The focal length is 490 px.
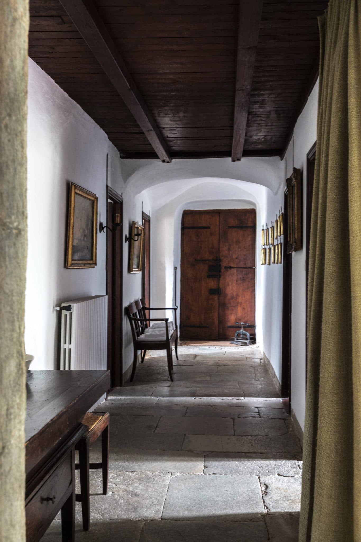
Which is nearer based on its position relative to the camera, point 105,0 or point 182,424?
point 105,0

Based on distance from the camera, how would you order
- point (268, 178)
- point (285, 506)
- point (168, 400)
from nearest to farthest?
point (285, 506), point (168, 400), point (268, 178)

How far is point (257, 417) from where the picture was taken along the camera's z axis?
4.12 meters

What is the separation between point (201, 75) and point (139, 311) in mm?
3784

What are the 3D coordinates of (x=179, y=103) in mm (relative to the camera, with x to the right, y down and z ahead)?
(-6, -1212, 3553)

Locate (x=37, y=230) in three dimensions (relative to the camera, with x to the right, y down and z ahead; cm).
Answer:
(-87, -25, 296)

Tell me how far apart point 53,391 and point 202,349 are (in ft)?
19.6

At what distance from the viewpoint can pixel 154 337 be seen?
19.0ft

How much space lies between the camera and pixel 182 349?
25.9 feet

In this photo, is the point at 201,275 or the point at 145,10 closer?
the point at 145,10

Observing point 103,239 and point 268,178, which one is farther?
point 268,178

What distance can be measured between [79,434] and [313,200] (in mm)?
1425

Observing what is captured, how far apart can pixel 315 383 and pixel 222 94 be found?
85.7 inches

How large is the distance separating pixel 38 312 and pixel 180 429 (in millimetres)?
1532

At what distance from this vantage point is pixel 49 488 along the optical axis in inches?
68.7

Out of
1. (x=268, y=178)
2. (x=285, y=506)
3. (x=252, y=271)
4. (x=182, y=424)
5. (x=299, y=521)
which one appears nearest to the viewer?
(x=299, y=521)

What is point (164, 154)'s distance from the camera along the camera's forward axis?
16.0ft

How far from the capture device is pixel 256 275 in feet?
29.2

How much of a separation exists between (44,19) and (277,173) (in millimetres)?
3404

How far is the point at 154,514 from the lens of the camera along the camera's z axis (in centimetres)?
251

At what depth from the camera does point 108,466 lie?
2.84m

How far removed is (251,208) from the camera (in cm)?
888

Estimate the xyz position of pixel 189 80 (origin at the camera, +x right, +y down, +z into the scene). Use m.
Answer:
(0.06, -1.20, 3.10)
